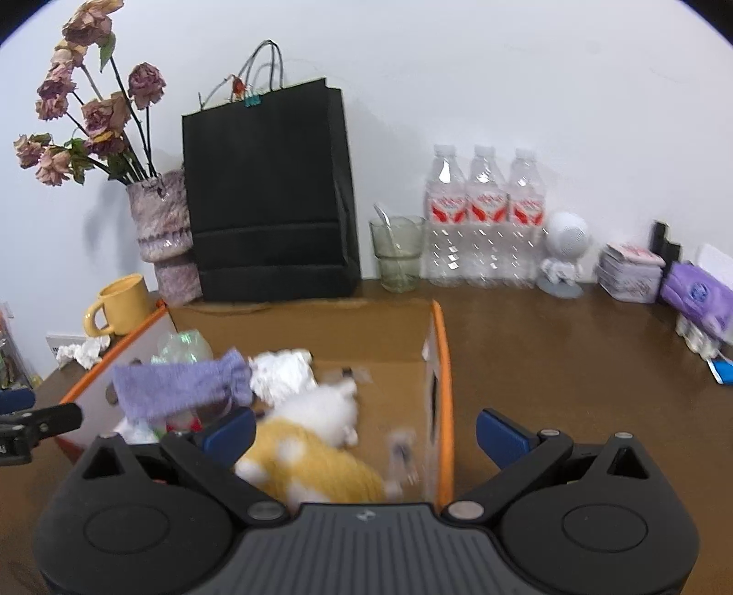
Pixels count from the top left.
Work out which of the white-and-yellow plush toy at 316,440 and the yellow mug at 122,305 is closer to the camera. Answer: The white-and-yellow plush toy.
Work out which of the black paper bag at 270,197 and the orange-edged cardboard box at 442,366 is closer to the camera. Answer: The orange-edged cardboard box.
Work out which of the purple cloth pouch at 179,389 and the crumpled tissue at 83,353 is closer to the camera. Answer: The purple cloth pouch.
